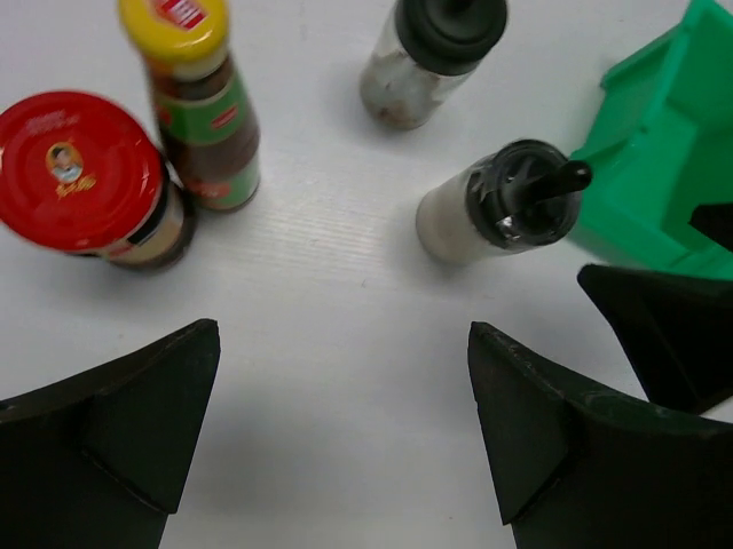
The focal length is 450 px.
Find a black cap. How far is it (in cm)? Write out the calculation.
Pixel: (447, 34)
Edges: (399, 37), (499, 37)
Span in pixels = 499 - 399 = 100 px
Physical span ~ 5.7 cm
Depth = focal length * physical span / span in pixels = 450 * 5.7 / 100 = 25.6 cm
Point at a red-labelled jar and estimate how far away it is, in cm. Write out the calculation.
Pixel: (87, 189)
Edges: (78, 254), (113, 104)
Span in pixels = sqrt((113 - 78)**2 + (254 - 104)**2) = 154 px
Physical span ~ 6.3 cm
Depth = focal length * physical span / span in pixels = 450 * 6.3 / 154 = 18.4 cm
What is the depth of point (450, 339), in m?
0.351
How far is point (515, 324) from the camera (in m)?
0.365
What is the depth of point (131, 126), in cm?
18.3
